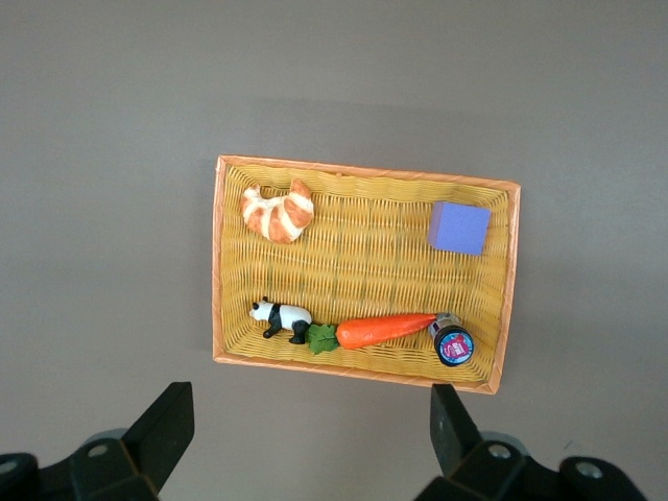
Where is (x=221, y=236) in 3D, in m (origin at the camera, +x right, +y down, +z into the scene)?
(-0.158, -0.025, 0.552)

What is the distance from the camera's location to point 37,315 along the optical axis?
64.2cm

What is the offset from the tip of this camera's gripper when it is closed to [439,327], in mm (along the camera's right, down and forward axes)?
(148, 35, 380)

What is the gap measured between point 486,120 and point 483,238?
0.577 ft

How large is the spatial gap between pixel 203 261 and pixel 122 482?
55.4 centimetres

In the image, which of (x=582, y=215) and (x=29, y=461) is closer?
(x=29, y=461)

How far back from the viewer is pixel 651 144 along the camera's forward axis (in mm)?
552

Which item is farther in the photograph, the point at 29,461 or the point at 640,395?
the point at 640,395

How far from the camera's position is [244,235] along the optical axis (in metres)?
0.589

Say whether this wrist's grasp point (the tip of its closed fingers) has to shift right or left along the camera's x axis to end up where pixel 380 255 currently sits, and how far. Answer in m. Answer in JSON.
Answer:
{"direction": "right", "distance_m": 0.073}

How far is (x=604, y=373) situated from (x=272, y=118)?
615 millimetres

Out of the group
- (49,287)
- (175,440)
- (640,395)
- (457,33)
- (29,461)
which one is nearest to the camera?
(29,461)

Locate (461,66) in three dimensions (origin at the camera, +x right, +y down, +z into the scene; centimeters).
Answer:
(17.3, -26.2, 55.7)

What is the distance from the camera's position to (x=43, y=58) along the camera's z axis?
0.594 meters

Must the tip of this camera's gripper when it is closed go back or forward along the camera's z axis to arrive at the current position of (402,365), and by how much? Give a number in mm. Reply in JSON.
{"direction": "forward", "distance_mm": 403}

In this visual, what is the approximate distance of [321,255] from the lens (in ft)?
1.957

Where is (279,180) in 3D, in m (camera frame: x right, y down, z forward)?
(-0.081, -0.105, 0.566)

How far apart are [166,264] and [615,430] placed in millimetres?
725

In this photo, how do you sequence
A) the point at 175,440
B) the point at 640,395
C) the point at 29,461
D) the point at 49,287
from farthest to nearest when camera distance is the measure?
the point at 49,287 > the point at 640,395 > the point at 175,440 > the point at 29,461

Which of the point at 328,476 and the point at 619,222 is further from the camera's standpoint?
the point at 328,476

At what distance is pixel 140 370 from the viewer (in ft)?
2.105

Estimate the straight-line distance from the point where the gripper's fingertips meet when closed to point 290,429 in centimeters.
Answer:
52.3

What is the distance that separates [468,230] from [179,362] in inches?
18.84

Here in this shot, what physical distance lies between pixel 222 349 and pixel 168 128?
0.332 m

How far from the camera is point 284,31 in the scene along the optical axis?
22.35 inches

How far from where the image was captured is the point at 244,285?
60.1cm

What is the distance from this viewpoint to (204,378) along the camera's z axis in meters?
0.636
